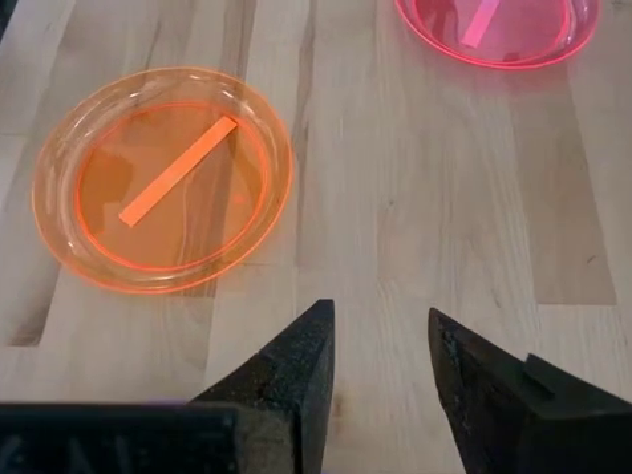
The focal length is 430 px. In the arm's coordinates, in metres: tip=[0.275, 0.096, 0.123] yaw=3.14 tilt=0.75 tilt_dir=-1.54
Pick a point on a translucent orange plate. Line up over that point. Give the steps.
Translucent orange plate: pixel (165, 163)
Where the gripper would land: (364, 369)
Error right in the picture: about -0.125 m
Error up in the picture: about 0.127 m
Picture right, in the arm's axes = (cos(yaw), sin(yaw)) = (cos(3.14), sin(3.14)) = (-1.000, 0.002)
Picture up, in the arm's axes = (-sin(yaw), cos(yaw)) = (-0.002, -1.000)
Move = error right * picture right + error up * picture up = -0.125 * (-1.000, 0.002) + 0.127 * (-0.002, -1.000) = (0.125, -0.127) m
Target = tip + move = (0.275, 0.096) + (0.125, -0.127) = (0.400, -0.031) m
Length of the move = sqrt(0.125^2 + (-0.127)^2) = 0.178 m
Lined up to begin with (within 0.02 m)? 0.178 >= 0.02, so no
